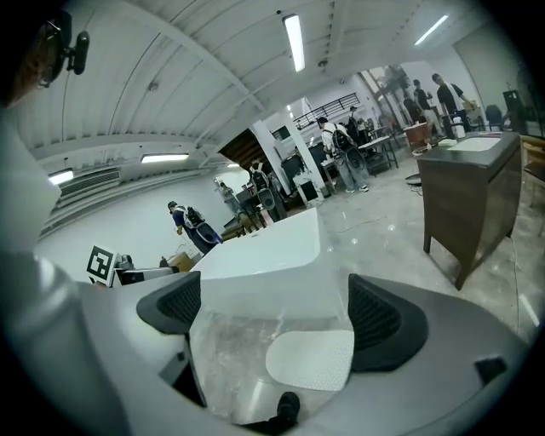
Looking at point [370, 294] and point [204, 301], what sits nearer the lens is point [370, 294].
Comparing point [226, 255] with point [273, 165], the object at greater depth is point [273, 165].
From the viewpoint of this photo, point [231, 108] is 2.1 m away.
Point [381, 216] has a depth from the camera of 1.3 m.
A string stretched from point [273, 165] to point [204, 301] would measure 3.3 m.
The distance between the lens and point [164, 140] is 1.8 m.
